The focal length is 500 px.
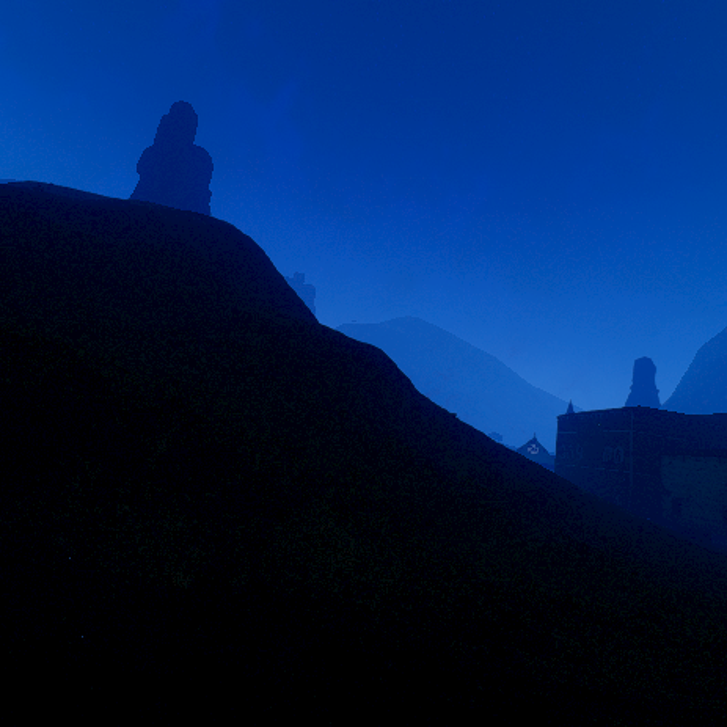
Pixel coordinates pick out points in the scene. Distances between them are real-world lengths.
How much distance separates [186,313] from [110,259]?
6.98 metres

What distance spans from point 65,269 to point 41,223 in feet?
27.2

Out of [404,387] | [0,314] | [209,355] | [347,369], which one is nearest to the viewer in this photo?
[0,314]

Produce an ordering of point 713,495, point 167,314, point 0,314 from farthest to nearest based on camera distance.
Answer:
point 713,495
point 167,314
point 0,314

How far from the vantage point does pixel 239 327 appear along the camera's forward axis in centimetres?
2956

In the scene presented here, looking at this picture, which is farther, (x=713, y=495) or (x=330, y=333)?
(x=713, y=495)

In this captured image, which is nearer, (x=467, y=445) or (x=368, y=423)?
(x=368, y=423)

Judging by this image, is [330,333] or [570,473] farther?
[570,473]

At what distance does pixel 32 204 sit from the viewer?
1334 inches

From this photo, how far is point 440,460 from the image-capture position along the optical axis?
110 ft

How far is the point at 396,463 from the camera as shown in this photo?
22.9 metres

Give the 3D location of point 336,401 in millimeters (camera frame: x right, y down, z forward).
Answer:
(-1427, 1900, 26265)

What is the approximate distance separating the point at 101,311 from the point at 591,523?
32005 mm

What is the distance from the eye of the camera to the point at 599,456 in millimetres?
58259

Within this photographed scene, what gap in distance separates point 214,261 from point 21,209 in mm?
13396

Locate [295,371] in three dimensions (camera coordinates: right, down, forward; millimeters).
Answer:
(-3601, 378, 26509)

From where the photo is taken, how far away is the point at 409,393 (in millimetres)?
37545

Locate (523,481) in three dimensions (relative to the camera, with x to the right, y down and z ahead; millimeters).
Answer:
(10633, 7763, 35254)

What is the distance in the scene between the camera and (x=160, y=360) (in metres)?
22.3

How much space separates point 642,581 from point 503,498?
29.3ft

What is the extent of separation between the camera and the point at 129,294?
2732cm

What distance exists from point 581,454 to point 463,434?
98.1 feet

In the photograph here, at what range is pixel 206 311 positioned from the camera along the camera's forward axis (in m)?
29.7
